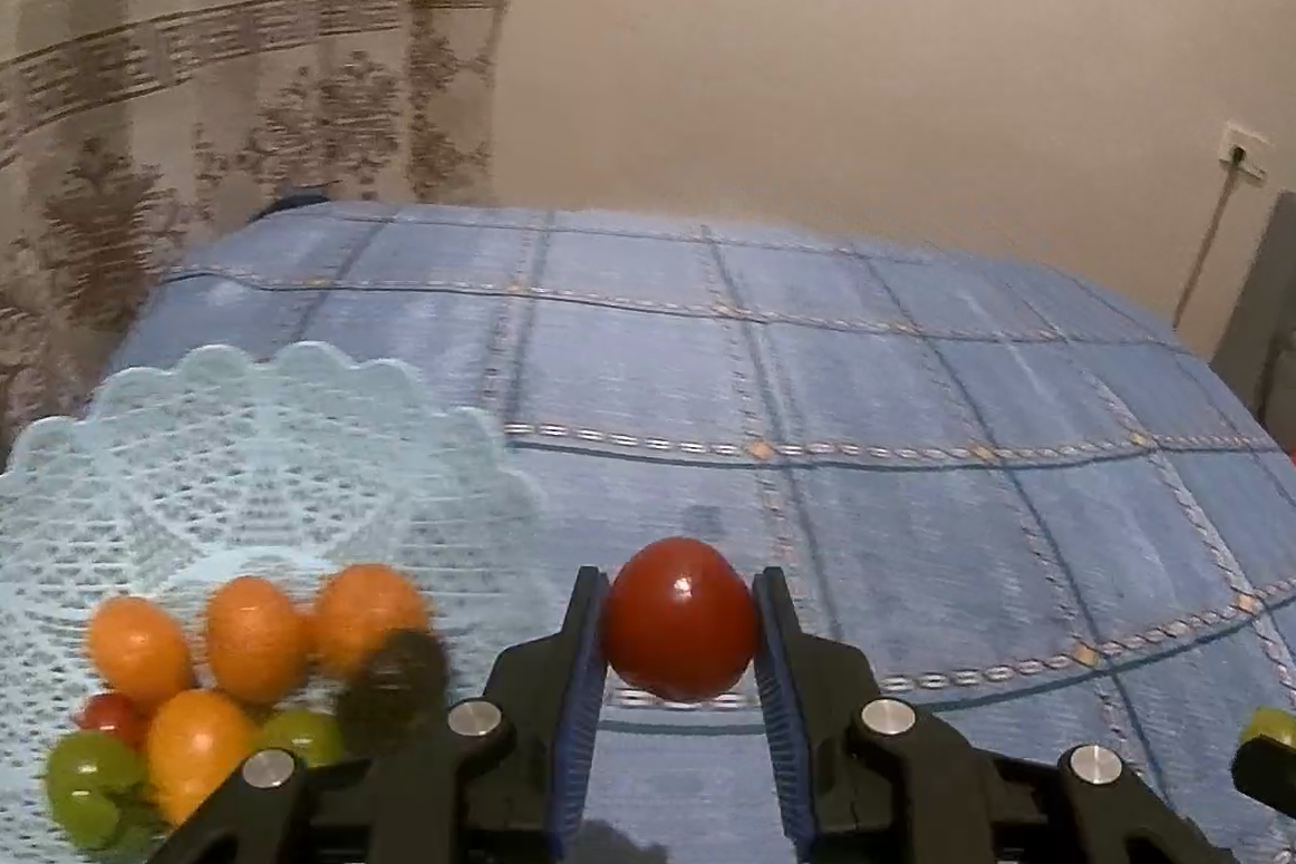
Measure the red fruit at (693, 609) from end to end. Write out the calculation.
True size ~ 2.6 cm
Edges: (625, 679), (734, 569)
Size in pixels = sqrt((734 - 625)**2 + (679 - 569)**2) = 155 px
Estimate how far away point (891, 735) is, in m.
0.068
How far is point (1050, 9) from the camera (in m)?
0.940
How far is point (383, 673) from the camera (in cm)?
15.3
